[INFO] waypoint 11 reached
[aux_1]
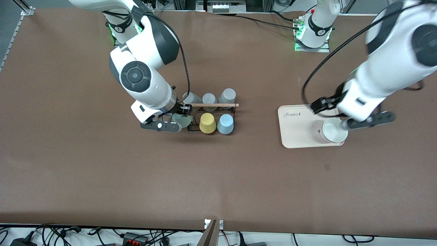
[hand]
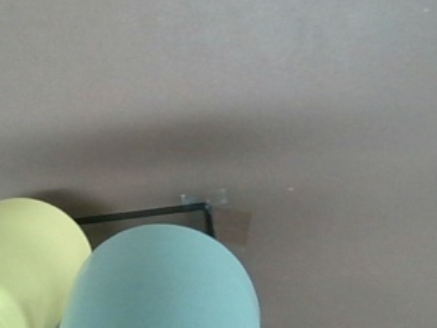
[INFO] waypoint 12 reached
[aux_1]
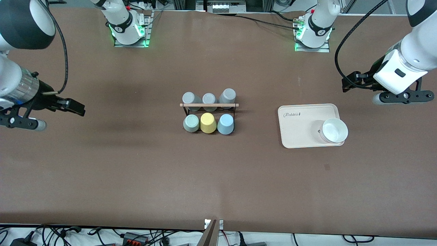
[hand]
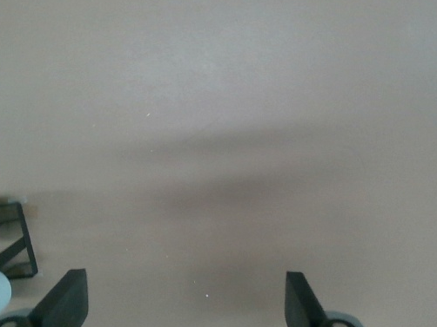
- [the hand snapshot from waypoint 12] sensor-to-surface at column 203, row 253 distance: 22.7 inches
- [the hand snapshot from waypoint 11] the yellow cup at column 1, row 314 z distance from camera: 9.7 inches
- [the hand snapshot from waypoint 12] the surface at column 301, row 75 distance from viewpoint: 20.6 inches
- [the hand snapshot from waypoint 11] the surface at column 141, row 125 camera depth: 15.3 inches
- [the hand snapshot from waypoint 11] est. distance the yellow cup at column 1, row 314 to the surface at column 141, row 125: 6.8 inches
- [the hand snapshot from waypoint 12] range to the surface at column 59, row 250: 22.3 inches
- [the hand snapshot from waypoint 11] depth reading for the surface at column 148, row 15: 14.8 inches
